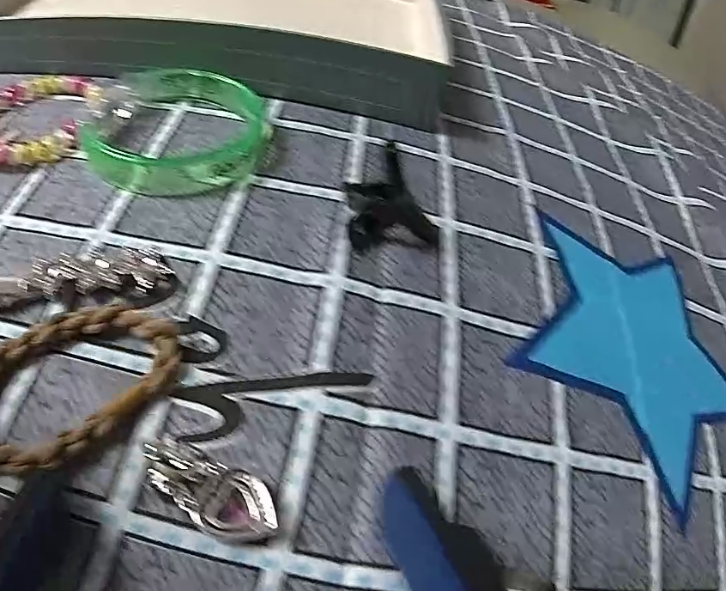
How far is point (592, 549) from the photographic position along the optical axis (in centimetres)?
13.0

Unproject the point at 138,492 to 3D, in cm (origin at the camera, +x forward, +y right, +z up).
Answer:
(10.9, -5.1, -4.6)

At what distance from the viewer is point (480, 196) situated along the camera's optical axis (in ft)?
0.710

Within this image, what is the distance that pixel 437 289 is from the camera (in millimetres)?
175

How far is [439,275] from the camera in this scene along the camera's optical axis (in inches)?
7.09

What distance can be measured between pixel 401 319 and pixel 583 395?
0.221ft

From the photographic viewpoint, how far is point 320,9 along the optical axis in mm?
319

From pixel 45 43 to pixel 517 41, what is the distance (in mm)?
330

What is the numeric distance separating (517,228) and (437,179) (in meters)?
0.038

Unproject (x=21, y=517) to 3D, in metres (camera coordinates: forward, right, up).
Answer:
(0.075, -0.061, -0.041)

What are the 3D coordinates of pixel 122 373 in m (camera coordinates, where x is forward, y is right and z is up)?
(0.128, -0.063, -0.020)

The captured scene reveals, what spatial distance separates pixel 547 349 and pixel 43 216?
0.178m

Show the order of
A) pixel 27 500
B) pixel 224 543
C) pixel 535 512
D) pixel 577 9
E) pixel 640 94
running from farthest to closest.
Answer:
1. pixel 577 9
2. pixel 640 94
3. pixel 535 512
4. pixel 224 543
5. pixel 27 500

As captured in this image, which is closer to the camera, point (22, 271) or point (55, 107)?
point (22, 271)

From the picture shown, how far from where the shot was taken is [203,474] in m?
0.117

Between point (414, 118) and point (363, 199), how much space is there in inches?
3.14

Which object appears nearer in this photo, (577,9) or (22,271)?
(22,271)

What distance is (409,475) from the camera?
11.8cm

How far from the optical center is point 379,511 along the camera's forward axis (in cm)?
12.2

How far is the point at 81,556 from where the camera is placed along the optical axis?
9.6cm

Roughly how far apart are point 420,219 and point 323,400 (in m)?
0.075

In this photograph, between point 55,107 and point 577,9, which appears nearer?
point 55,107

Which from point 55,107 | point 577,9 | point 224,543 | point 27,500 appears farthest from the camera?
point 577,9
